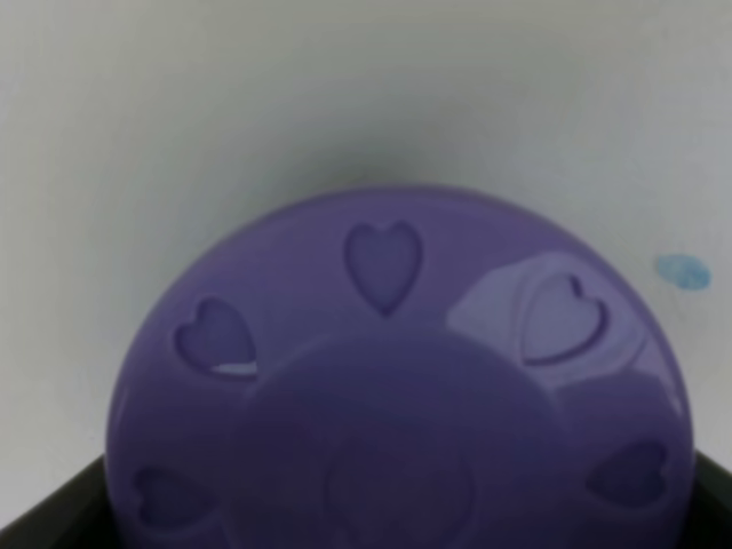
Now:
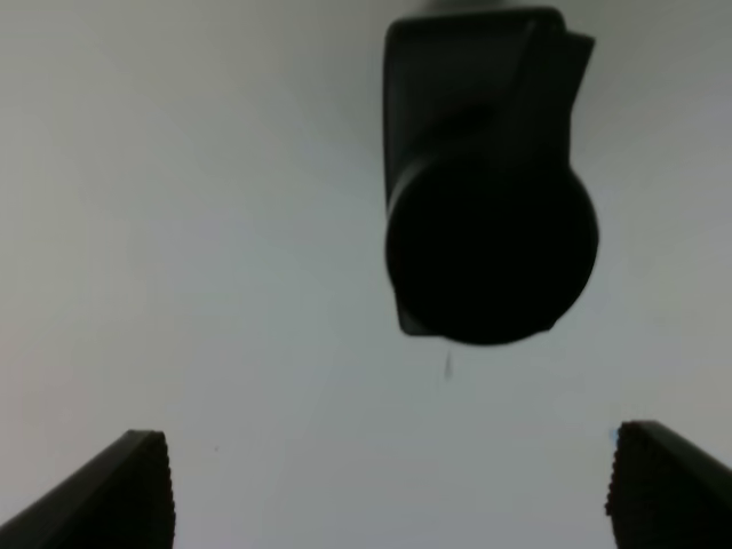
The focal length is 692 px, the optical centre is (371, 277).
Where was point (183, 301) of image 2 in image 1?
out of view
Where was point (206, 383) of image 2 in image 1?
out of view
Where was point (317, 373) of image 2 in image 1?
[100, 316]
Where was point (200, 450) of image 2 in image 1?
out of view
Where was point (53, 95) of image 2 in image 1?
out of view
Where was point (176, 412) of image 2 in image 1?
out of view
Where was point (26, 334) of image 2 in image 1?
out of view
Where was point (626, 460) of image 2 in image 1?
on the gripper
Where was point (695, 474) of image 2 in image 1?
on the gripper
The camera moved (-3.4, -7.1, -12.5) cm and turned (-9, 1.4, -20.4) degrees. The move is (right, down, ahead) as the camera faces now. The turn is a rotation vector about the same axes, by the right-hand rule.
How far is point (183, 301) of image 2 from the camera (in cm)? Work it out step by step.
Match in image 1: out of view, so can't triangulate
Depth ≈ 25.9 cm
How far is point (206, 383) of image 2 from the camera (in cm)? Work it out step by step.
Match in image 1: out of view, so can't triangulate
Depth ≈ 27.3 cm
